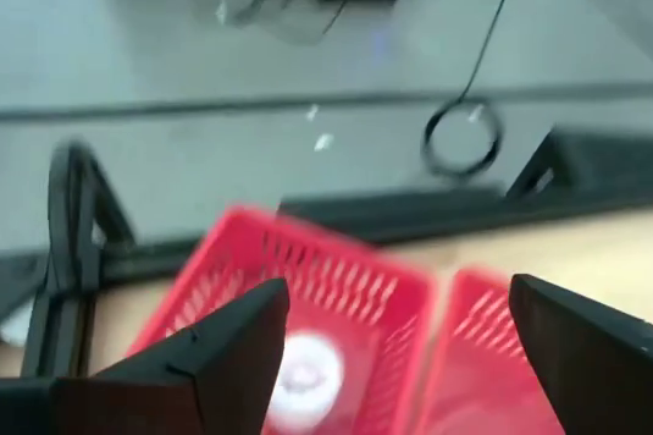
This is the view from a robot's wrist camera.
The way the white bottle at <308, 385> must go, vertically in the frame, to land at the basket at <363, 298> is up.
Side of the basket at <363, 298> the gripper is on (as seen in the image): right
